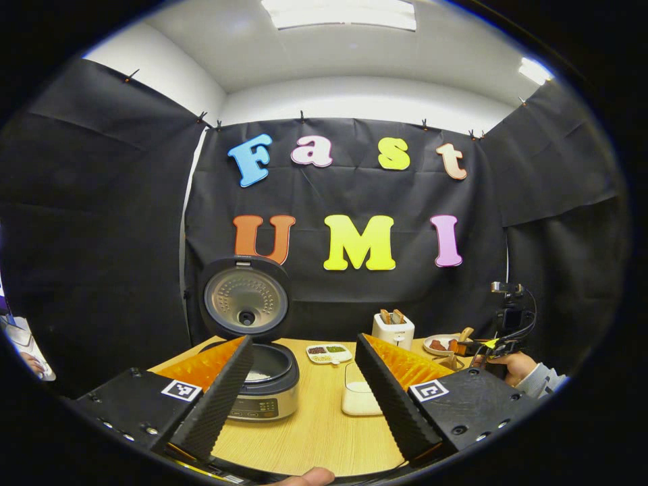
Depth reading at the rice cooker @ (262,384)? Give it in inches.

around 11.2 inches

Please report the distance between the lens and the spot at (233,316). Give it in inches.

around 17.9 inches

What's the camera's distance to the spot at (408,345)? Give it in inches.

around 22.1 inches

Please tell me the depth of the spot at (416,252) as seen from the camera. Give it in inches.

around 36.7 inches

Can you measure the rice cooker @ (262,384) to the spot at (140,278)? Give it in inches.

around 31.5 inches

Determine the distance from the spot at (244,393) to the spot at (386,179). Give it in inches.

around 41.7 inches

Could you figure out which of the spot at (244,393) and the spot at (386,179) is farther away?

the spot at (386,179)

